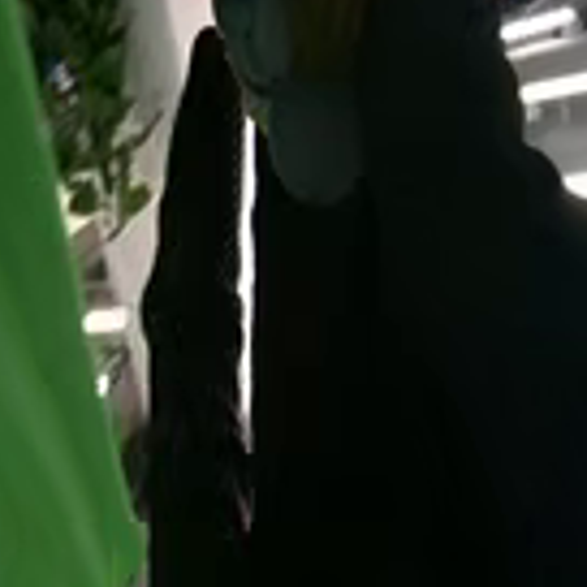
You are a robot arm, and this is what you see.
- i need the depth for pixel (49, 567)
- approximately 142.4 cm
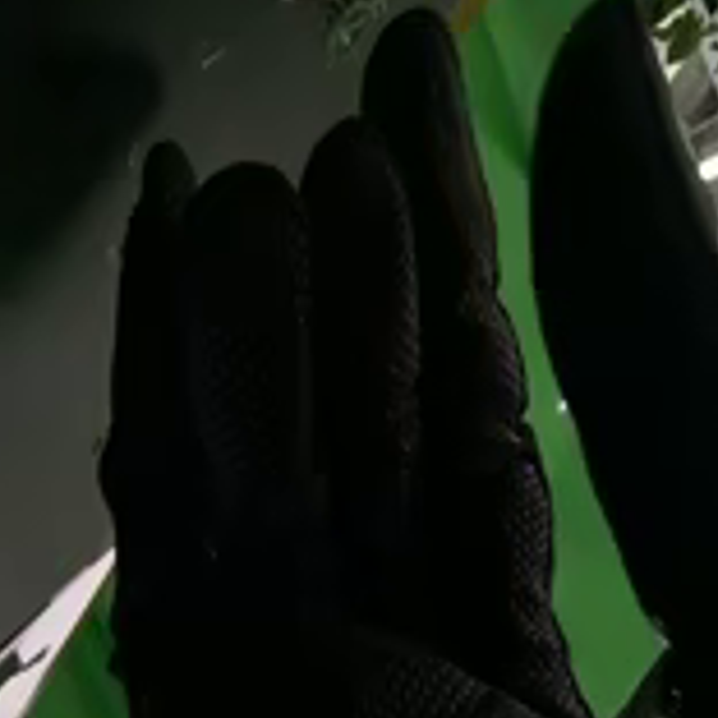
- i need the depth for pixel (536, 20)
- approximately 141.0 cm
